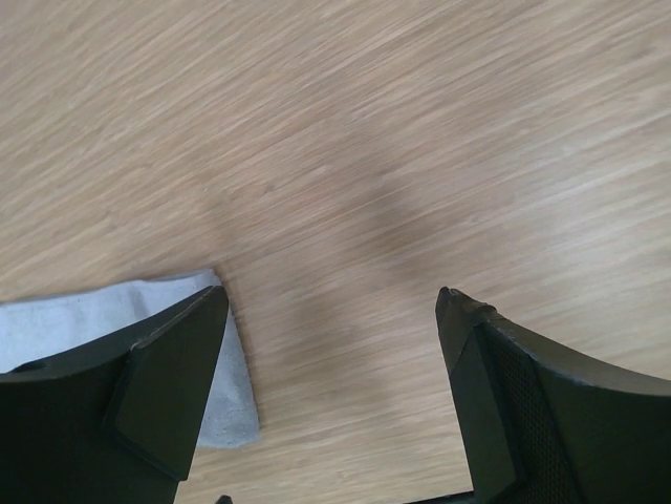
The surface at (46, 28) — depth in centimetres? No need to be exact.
about 32cm
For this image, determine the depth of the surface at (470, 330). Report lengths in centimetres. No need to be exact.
about 12cm
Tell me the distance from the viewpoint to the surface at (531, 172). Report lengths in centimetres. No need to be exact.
about 24cm
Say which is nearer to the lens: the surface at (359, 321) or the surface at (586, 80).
the surface at (586, 80)
